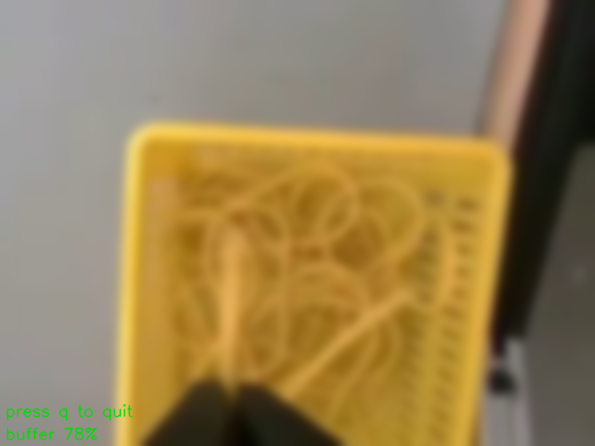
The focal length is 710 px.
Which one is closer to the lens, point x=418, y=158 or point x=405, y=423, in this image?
When point x=418, y=158 and point x=405, y=423 are compared by distance to the camera, the closer is point x=418, y=158.

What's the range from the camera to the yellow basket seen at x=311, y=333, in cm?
By my estimate, the yellow basket seen at x=311, y=333 is 27.4 centimeters from the camera.

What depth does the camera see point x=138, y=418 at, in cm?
The camera depth at point x=138, y=418 is 22.9 centimeters.

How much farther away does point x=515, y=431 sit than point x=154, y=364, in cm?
The additional distance from the camera to point x=515, y=431, beyond point x=154, y=364, is 3.8 centimeters.

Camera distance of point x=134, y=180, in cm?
The camera depth at point x=134, y=180 is 21.5 centimeters.

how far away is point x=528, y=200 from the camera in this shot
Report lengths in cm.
From where the picture was taken, point x=528, y=200 is about 28.9 centimeters away.

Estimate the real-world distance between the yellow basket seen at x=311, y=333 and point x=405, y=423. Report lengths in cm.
Measured point to point, the yellow basket seen at x=311, y=333 and point x=405, y=423 are 4.9 centimeters apart.

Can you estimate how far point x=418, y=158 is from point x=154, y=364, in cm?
The distance separating point x=154, y=364 and point x=418, y=158 is roughly 11.1 centimeters.

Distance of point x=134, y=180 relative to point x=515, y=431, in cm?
The vector from point x=515, y=431 to point x=134, y=180 has a length of 17.3 centimeters.

